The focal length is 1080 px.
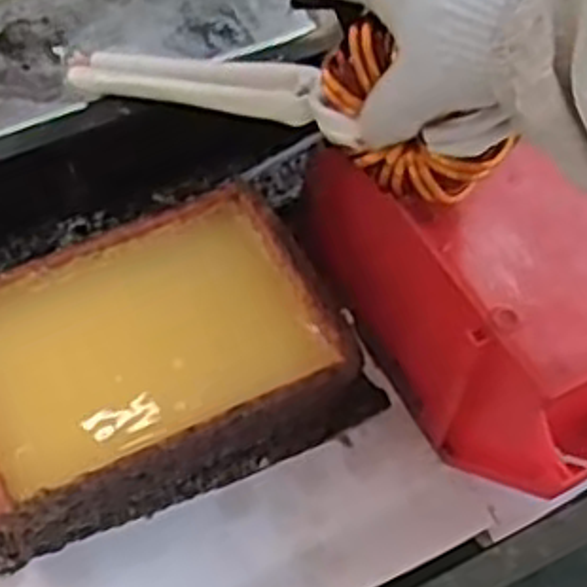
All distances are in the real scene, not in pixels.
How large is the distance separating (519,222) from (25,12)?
323 millimetres

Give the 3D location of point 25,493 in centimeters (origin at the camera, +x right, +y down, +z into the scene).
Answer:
(-12.4, 9.2, 50.0)

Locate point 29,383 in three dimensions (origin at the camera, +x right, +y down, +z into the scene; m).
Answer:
(-0.132, 0.045, 0.539)

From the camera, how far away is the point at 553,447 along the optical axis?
1.669 ft

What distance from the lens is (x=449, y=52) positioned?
42.3cm

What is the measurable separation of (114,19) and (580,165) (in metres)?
0.350

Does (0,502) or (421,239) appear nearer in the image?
(0,502)

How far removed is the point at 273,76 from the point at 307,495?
22.3cm

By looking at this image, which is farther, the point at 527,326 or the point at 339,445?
the point at 339,445

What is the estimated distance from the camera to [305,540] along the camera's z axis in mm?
563

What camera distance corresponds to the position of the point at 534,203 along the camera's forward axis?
21.61 inches

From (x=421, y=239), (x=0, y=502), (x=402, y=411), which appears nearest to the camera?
(x=0, y=502)

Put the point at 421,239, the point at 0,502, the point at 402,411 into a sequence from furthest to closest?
the point at 402,411 > the point at 421,239 > the point at 0,502

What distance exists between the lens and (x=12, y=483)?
50.2cm

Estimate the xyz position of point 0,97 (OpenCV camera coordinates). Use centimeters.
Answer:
(-16.6, -11.1, 60.7)

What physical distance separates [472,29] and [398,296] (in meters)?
0.203

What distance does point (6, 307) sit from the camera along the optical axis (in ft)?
1.819

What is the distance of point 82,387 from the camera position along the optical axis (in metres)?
0.546

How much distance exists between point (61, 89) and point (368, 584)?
1.052 ft

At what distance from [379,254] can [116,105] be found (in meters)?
0.171

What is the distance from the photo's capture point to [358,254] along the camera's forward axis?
0.609 m

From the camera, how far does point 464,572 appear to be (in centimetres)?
122.8

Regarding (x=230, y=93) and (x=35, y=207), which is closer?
(x=230, y=93)
